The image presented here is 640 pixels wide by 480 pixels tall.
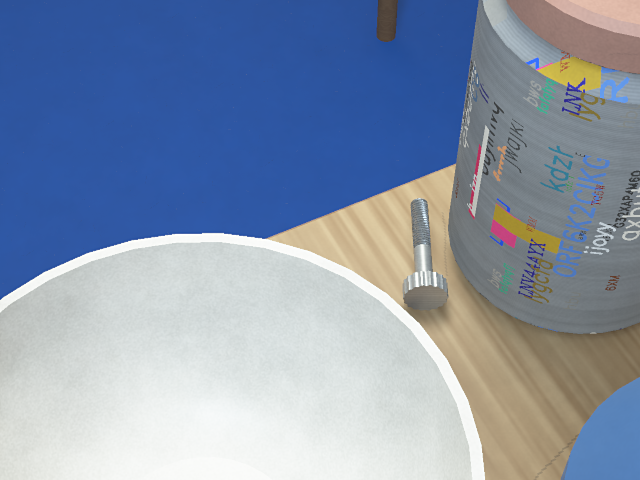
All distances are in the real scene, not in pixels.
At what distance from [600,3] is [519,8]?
0.072 feet

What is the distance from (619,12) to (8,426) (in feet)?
0.631

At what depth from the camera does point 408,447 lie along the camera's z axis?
0.984 feet

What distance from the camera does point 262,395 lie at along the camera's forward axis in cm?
32.8

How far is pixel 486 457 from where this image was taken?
0.329 meters

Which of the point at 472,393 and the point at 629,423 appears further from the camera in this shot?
the point at 472,393

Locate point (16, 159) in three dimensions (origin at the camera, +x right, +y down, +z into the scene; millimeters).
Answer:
(-403, -107, 1480)

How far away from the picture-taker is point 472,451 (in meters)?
0.271

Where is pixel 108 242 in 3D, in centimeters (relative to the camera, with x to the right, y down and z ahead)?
(-26.4, 0.3, 139.5)

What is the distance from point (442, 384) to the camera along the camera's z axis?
284mm

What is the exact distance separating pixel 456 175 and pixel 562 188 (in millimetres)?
56

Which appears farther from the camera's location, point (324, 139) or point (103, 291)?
point (324, 139)

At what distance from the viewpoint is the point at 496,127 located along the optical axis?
303 millimetres

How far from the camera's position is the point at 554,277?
328mm

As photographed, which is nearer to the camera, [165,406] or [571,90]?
[571,90]

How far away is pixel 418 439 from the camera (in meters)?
0.297

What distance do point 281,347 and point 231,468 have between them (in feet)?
0.124

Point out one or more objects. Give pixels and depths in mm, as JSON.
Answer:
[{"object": "bolt", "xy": [423, 280], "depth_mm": 351}]
